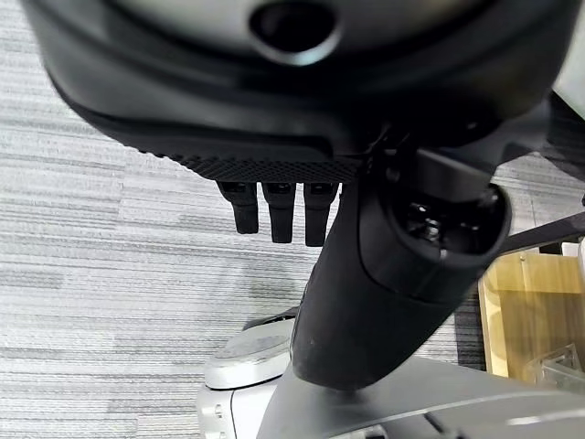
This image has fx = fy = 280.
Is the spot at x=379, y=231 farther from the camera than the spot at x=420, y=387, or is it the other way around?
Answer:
I'd go with the spot at x=420, y=387.
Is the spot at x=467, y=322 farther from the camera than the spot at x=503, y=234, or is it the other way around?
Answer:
I'd go with the spot at x=467, y=322.
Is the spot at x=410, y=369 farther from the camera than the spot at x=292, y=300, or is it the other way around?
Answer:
I'd go with the spot at x=292, y=300.
